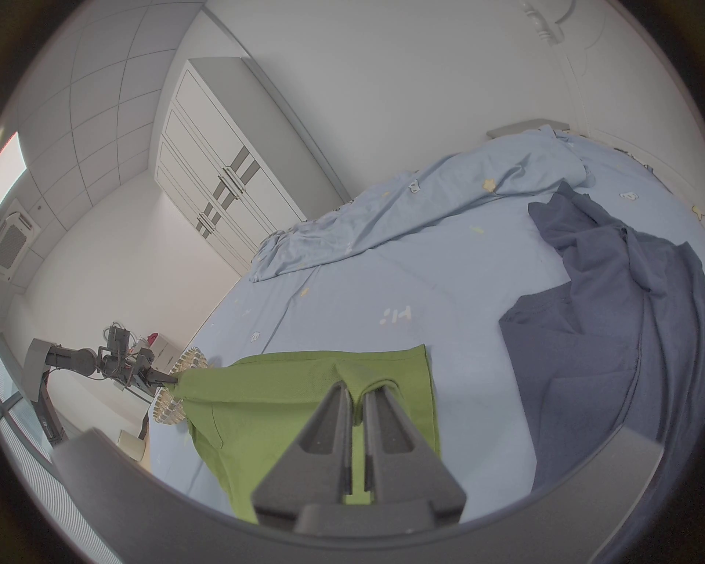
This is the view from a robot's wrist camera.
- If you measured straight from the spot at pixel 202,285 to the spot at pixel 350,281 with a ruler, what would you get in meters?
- 3.41 metres
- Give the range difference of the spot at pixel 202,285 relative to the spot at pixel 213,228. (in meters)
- 1.02 metres
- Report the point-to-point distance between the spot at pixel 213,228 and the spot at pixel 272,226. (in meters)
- 0.90 metres
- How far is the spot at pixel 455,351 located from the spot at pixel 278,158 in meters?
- 1.41 metres
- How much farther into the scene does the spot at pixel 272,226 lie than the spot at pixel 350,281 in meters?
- 0.98 metres
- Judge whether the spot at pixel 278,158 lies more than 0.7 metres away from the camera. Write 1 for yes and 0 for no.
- 1
